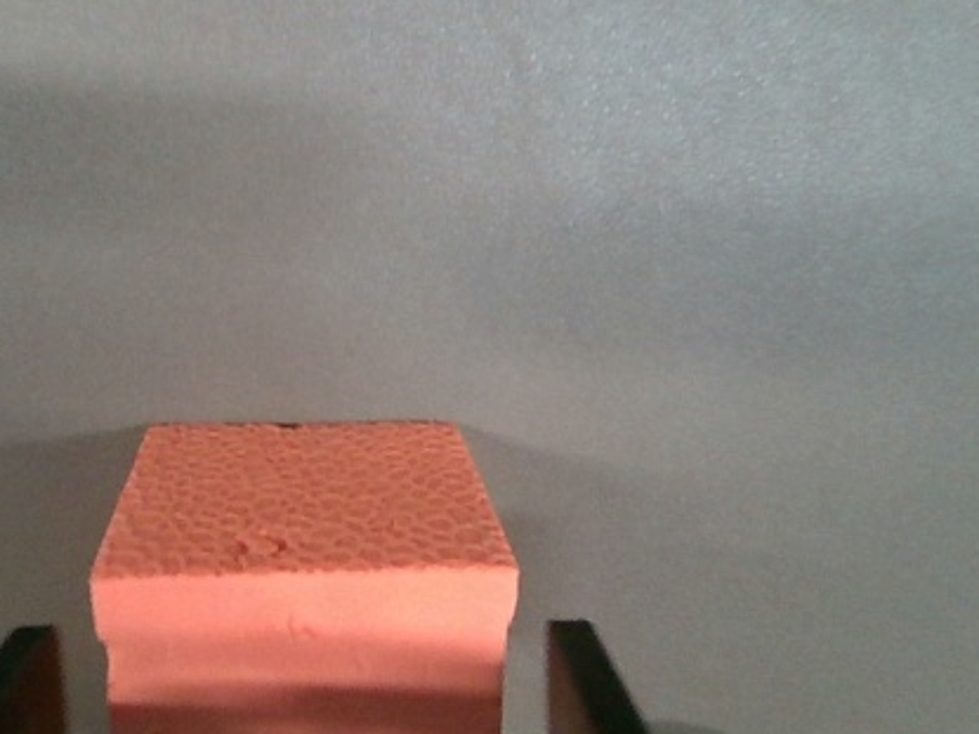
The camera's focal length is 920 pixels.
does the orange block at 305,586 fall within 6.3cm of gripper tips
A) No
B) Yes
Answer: B)
